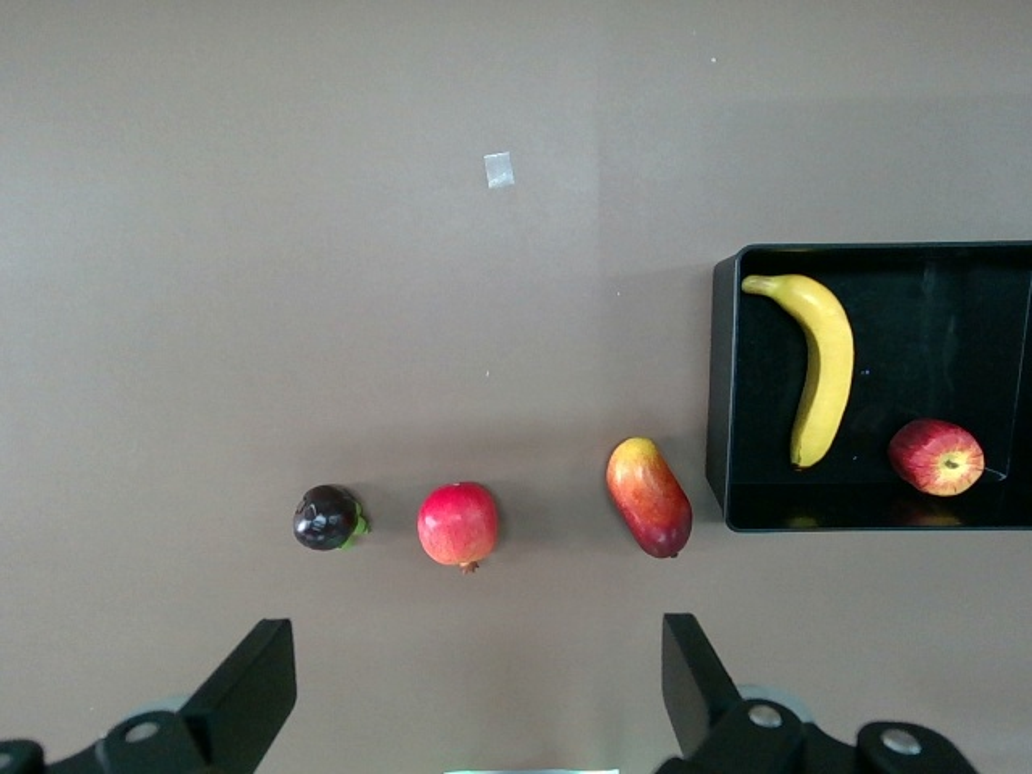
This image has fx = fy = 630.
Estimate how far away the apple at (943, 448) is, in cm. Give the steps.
True size ≈ 6.6 cm
Endpoints: (909, 483), (963, 429)
Size in the image = √((963 − 909)² + (483 − 429)²) = 76 px
Depth = focal length × true size / size in the image = 630 × 6.6 / 76 = 54.7 cm
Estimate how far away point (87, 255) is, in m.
0.604
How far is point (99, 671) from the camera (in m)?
0.686
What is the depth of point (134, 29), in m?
0.567
